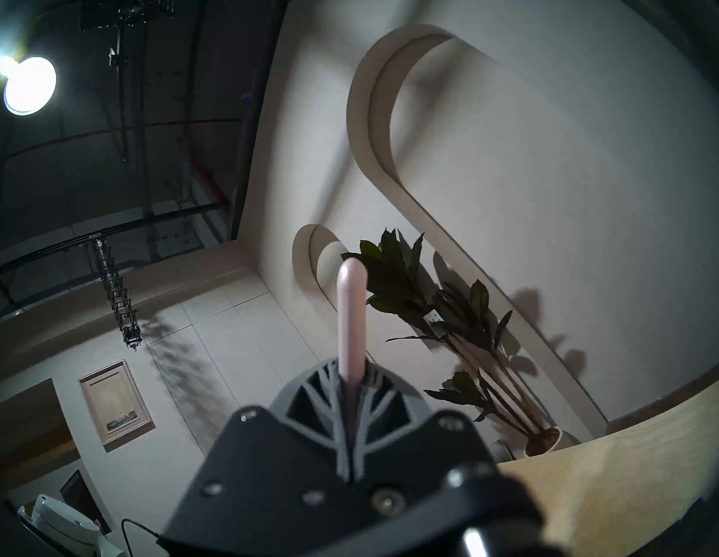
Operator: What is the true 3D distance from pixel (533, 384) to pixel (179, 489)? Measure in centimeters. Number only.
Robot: 229.2
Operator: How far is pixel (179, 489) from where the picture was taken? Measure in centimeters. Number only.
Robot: 163.7
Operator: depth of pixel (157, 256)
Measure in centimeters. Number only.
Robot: 416.0
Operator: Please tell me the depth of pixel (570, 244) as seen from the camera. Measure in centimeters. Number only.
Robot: 117.3
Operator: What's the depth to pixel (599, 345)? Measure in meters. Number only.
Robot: 1.196
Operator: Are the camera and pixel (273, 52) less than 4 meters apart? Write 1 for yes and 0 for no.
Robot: 1
